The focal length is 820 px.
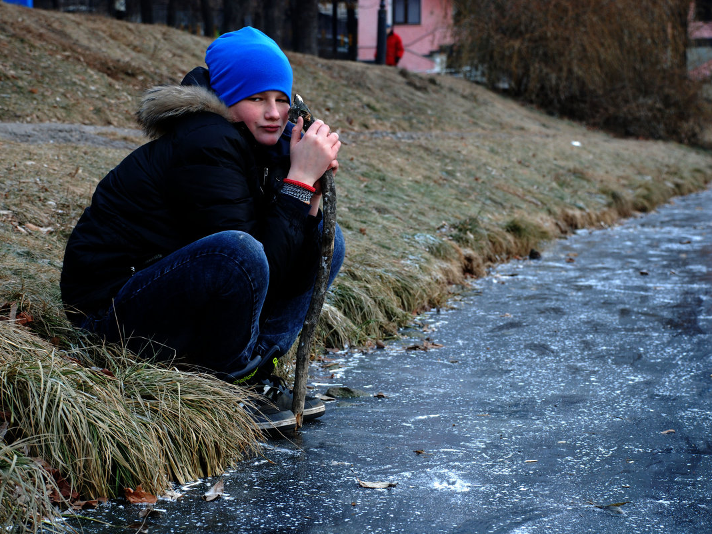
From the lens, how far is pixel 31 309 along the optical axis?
3.42 m

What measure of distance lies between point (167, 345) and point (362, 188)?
18.9 ft

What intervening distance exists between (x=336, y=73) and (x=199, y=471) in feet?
47.8

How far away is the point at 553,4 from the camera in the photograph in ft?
65.3

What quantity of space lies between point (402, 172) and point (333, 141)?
6.97m

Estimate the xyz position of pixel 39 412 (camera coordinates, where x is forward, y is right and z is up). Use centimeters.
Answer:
(249, -96, -44)

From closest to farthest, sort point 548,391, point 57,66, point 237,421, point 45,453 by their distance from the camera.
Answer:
point 45,453, point 237,421, point 548,391, point 57,66

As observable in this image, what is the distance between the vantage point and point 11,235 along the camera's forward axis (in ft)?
15.5

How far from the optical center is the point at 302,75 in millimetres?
15295

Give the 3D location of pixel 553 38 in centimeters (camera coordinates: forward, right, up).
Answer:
(2038, 491, 569)

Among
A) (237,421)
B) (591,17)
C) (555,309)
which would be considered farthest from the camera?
(591,17)

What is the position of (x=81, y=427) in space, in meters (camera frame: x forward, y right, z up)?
(2.51, -0.84, -0.49)

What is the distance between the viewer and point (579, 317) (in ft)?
18.3

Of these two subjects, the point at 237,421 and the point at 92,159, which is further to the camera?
the point at 92,159

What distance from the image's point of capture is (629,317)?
5578 millimetres

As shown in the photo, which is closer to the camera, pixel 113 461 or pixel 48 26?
pixel 113 461

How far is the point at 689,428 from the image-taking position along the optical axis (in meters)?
3.38

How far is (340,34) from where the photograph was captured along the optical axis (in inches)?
1431

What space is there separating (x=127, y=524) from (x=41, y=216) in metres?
3.32

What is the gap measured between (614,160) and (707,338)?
11.5m

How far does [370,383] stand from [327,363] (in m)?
0.45

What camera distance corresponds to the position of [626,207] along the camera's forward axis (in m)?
11.9
